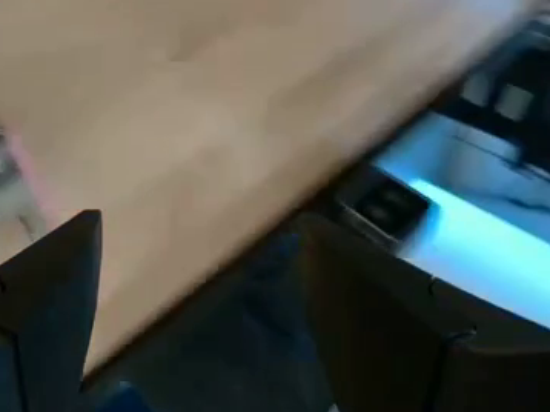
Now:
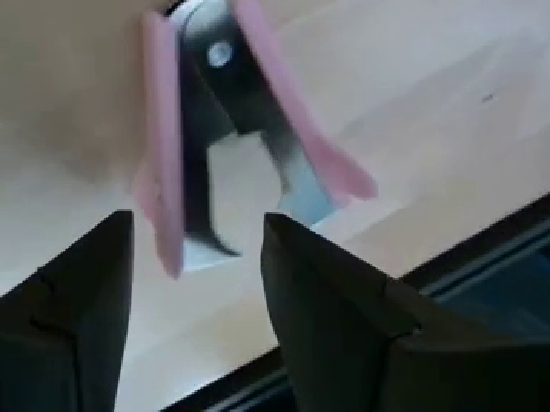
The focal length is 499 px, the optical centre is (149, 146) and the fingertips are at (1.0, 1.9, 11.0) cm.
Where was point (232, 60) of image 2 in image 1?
[5, 171]
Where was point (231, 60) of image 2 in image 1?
[4, 171]
